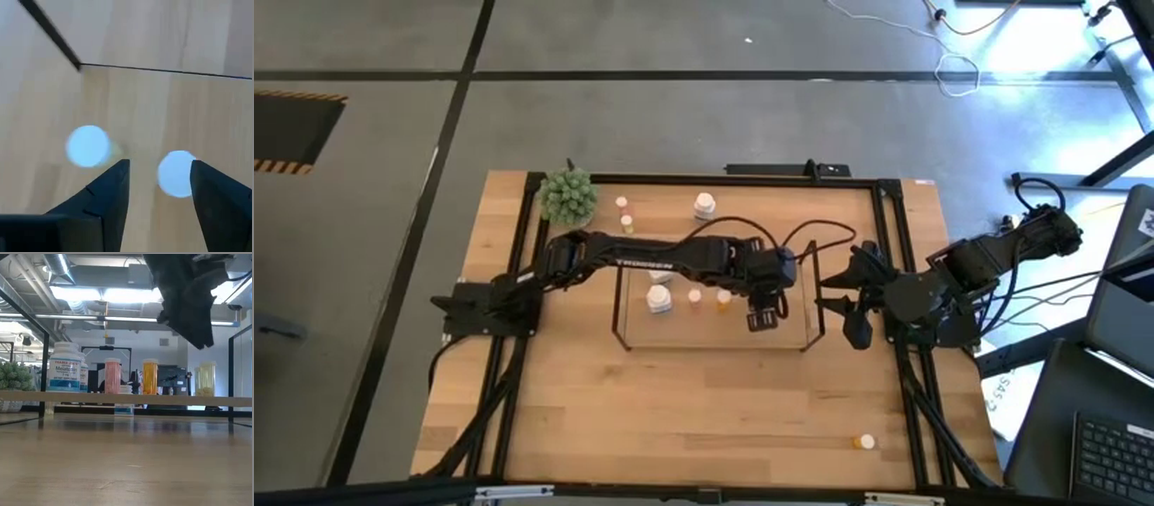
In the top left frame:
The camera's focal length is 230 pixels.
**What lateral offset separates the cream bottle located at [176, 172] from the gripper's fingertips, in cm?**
1.1 cm right

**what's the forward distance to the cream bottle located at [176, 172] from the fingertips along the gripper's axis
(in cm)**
2.5 cm

